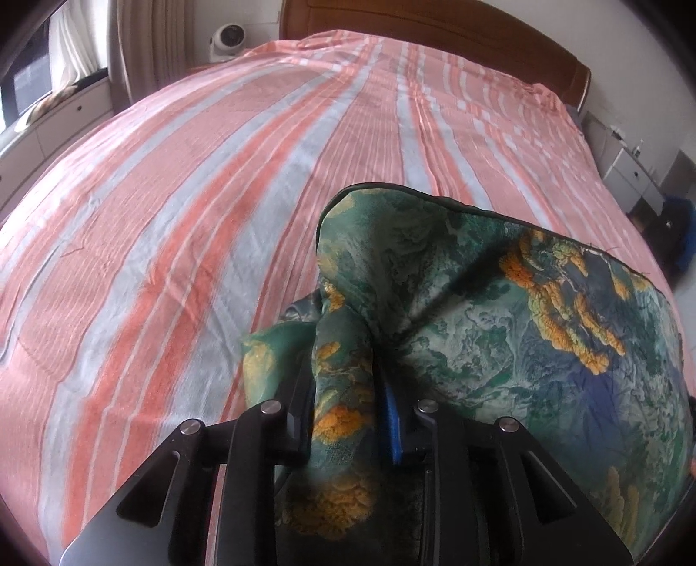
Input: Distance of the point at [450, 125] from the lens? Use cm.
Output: roughly 43.2 cm
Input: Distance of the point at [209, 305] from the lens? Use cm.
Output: roughly 13.6 cm
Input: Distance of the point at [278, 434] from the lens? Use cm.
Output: roughly 6.9 cm
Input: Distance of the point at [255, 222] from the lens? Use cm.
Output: roughly 17.5 cm
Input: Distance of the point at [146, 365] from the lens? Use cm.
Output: roughly 11.0 cm
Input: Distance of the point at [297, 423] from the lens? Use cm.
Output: roughly 7.2 cm
